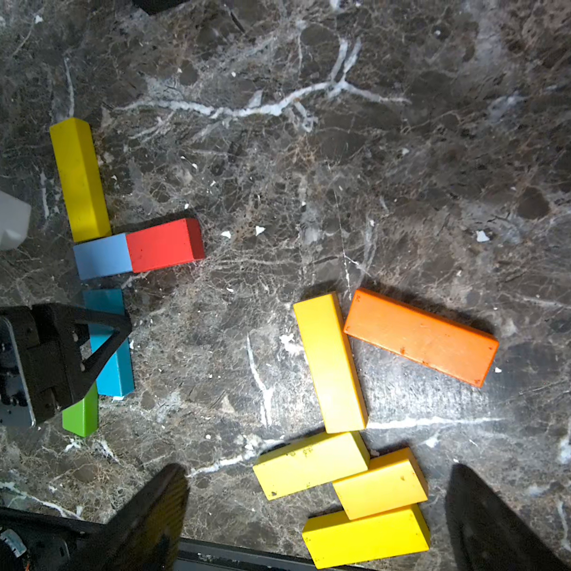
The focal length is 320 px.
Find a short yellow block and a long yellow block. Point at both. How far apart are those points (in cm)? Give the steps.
Short yellow block: pixel (341, 540), depth ≈ 23.4 cm
Long yellow block: pixel (319, 318), depth ≈ 21.5 cm
Difference across the image ≈ 15.4 cm
Depth difference = 23.4 − 21.5 = 1.9 cm
Total distance = √(difference across the image² + depth difference²) = √(15.4² + 1.9²) = 15.5 cm
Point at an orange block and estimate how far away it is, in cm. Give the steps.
Location: (446, 346)
Opposite edges: (350, 308), (491, 364)
Size in pixels = √((491 − 350)² + (364 − 308)²) = 152 px
Actual size ≈ 8.8 cm
Depth = focal length × actual size ÷ size in pixels = 320 × 8.8 ÷ 152 = 18.5 cm
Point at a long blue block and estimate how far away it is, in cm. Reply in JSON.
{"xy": [103, 300], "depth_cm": 27.7}
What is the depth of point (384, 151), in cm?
20.1
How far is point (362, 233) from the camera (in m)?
0.212
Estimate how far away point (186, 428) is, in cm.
28.1
